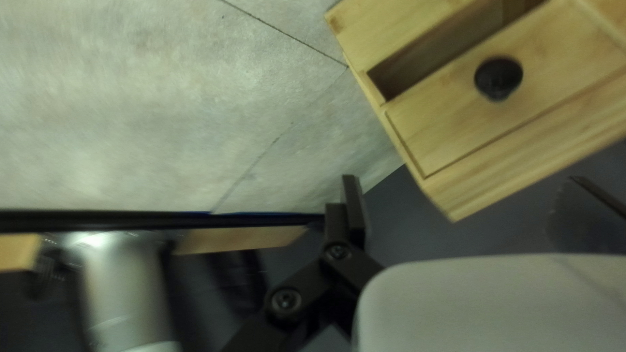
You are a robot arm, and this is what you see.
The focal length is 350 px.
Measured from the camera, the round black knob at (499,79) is 237 millimeters away.
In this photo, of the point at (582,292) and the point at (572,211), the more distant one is the point at (572,211).
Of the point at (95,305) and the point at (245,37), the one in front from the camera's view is the point at (245,37).
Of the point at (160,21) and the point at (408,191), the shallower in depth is the point at (160,21).
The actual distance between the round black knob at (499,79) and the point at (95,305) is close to 497 millimeters.
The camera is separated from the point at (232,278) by 896 millimeters.
